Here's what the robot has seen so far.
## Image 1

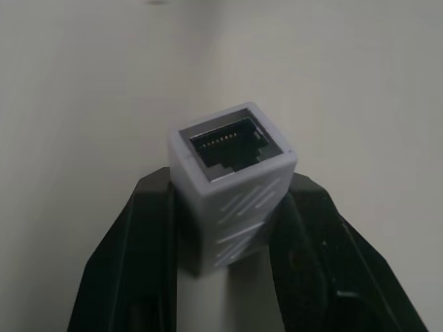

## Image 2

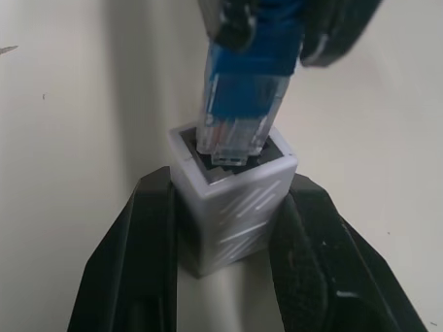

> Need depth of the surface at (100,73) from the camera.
0.114 m.
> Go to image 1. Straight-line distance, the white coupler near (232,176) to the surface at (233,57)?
0.069 m.
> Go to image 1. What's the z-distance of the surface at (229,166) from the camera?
0.071 m.
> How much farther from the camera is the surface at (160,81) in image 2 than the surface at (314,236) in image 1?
0.045 m.
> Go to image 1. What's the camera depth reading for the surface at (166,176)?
0.087 m.
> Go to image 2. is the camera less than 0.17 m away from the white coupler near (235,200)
Yes.
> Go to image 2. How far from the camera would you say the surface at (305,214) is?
0.074 m.
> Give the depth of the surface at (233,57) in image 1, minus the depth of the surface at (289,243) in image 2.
0.050 m.
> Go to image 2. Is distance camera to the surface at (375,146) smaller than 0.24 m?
Yes.
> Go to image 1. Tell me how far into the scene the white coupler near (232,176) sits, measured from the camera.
0.070 m.
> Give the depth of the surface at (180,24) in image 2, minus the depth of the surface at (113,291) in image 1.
0.066 m.
